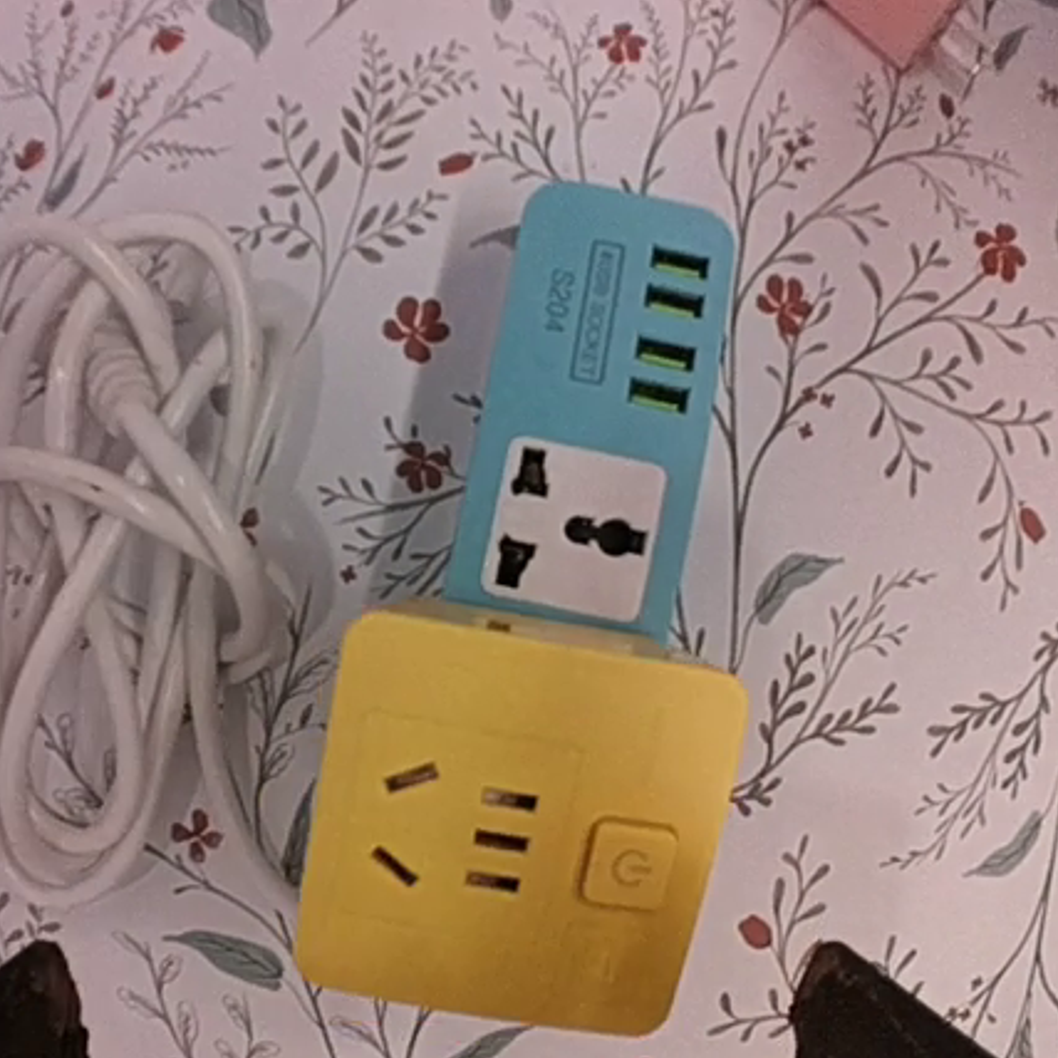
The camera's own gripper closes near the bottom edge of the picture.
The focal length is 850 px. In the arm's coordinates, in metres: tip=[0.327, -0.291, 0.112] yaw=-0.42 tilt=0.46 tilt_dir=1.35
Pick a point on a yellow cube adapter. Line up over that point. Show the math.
Yellow cube adapter: pixel (516, 821)
Going straight down, the gripper lands at: (452, 934)
Gap right in the picture: about 0.010 m
Gap up in the picture: about 0.017 m
Picture right, in the arm's axes = (cos(yaw), sin(yaw)) = (cos(-0.42), sin(-0.42)) = (0.913, -0.408)
Picture up, in the arm's axes = (-sin(yaw), cos(yaw)) = (0.408, 0.913)
Move = gap right * picture right + gap up * picture up = 0.010 * (0.913, -0.408) + 0.017 * (0.408, 0.913) = (0.016, 0.011) m
New position = tip + move = (0.327, -0.291) + (0.016, 0.011) = (0.343, -0.280) m
Distance to move = sqrt(0.016^2 + 0.011^2) = 0.019 m
Already lined up (within 0.02 m)? 0.019 < 0.02, so yes
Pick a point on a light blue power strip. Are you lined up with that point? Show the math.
Light blue power strip: pixel (603, 412)
Going straight down, the gripper lands at: (452, 934)
Gap right in the picture: about 0.028 m
Gap up in the picture: about 0.088 m
Picture right, in the arm's axes = (cos(yaw), sin(yaw)) = (cos(-0.42), sin(-0.42)) = (0.913, -0.408)
Picture up, in the arm's axes = (-sin(yaw), cos(yaw)) = (0.408, 0.913)
Move = gap right * picture right + gap up * picture up = 0.028 * (0.913, -0.408) + 0.088 * (0.408, 0.913) = (0.061, 0.069) m
New position = tip + move = (0.327, -0.291) + (0.061, 0.069) = (0.388, -0.222) m
Distance to move = sqrt(0.061^2 + 0.069^2) = 0.092 m
Lined up (within 0.02 m)? 0.092 >= 0.02, so no
